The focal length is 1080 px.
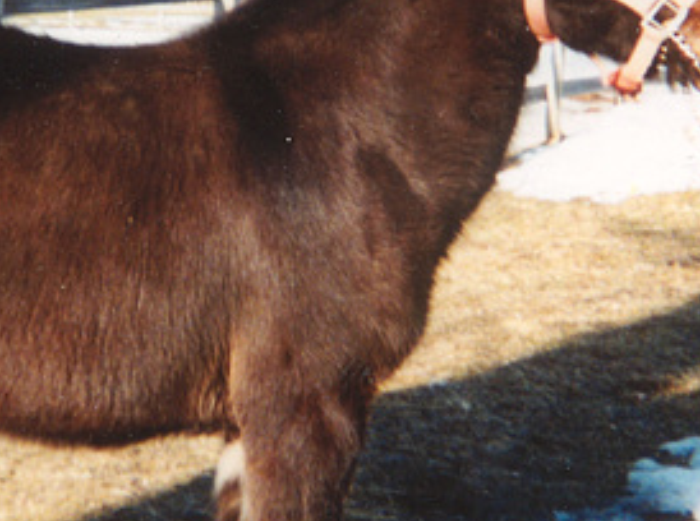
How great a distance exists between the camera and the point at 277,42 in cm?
269

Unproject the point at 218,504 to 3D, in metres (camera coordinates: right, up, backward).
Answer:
(-0.35, -0.65, -2.80)

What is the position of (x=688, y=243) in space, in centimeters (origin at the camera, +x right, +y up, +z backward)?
(265, 11, -904)

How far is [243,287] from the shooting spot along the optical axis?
2448 millimetres

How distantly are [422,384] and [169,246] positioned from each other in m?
3.63

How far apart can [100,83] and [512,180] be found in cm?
856

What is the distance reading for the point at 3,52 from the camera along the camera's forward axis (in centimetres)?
254

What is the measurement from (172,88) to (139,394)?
731 mm

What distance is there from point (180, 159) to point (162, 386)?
526mm

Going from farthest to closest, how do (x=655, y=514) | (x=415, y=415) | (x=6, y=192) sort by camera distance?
(x=415, y=415) → (x=655, y=514) → (x=6, y=192)

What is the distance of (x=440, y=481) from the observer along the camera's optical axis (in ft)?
15.8

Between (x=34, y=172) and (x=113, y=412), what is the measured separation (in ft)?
1.90

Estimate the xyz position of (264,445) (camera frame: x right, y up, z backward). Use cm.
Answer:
(-20, -42, -243)

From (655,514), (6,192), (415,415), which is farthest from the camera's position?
(415,415)

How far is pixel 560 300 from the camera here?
7491mm

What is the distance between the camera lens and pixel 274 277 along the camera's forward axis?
2.44 meters

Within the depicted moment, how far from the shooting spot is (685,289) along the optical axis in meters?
7.84

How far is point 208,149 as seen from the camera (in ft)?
8.15

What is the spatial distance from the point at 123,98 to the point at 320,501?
1.04 metres

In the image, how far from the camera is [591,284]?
7880 mm

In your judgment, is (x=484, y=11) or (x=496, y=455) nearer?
(x=484, y=11)

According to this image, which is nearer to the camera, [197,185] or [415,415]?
[197,185]

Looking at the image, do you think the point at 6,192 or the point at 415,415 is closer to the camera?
the point at 6,192
